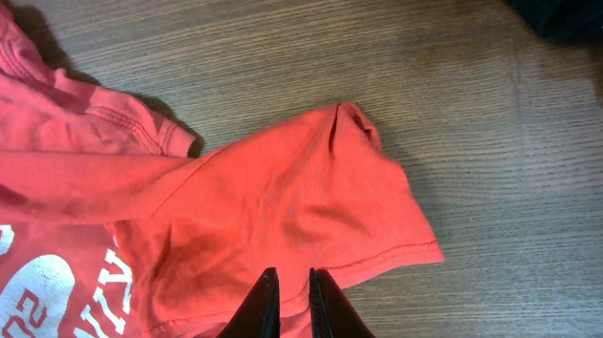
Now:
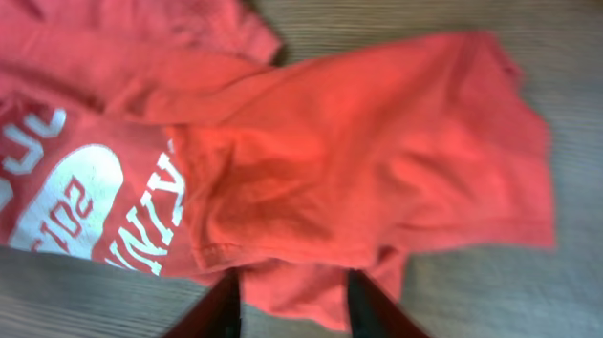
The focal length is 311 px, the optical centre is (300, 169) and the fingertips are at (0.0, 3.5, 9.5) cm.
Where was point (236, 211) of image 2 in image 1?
[177, 288]
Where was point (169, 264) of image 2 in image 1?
out of view
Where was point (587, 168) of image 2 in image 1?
[454, 190]
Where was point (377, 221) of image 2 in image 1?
[298, 270]
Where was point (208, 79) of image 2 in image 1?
[137, 178]
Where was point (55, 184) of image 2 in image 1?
[8, 301]
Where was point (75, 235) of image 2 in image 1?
out of view
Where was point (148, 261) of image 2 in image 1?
out of view
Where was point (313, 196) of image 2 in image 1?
[243, 259]
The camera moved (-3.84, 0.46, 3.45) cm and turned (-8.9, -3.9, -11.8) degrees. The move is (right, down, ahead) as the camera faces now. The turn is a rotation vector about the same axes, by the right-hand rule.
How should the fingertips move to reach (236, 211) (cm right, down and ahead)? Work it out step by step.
In image 1: (177, 288)
Lens distortion: small
With the camera's turn undone = (177, 288) rotated by (8.9, 3.9, 11.8) degrees = (190, 210)
Disparity in x = 190 - 236 = -46 px
Pixels from centre = 190 - 300 = -110 px
Depth = (focal length * move right - pixels from centre * move ahead) / disparity = (311 * (-3.84) - (-110) * 3.45) / (-46) = (-1194.24 - (-379.5)) / (-46) = -814.74 / (-46) = 17.7 cm
Right of the camera = (x - centre x) * depth / focal length = (236 - 300) * 17.7 / 311 = -3.6 cm
Down from the camera = (y - centre y) * depth / focal length = (211 - 169) * 17.7 / 311 = 2.4 cm
Offset = (right, down, depth) - fingertips = (-3.6, 2.4, 17.7) - (0.0, 3.5, 9.5) = (-3.6, -1.1, 8.2) cm
If I closed now, would that point be between the fingertips? no
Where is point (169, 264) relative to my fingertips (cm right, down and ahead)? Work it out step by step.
In image 1: out of view, so can't triangulate
Estimated depth ~ 18.7 cm
Right of the camera = (x - centre x) * depth / focal length = (169 - 300) * 18.7 / 311 = -7.9 cm
Down from the camera = (y - centre y) * depth / focal length = (264 - 169) * 18.7 / 311 = 5.7 cm
Offset = (right, down, depth) - fingertips = (-7.9, 5.7, 18.7) - (0.0, 3.5, 9.5) = (-7.9, 2.2, 9.2) cm
If I closed now, would that point be between the fingertips? no
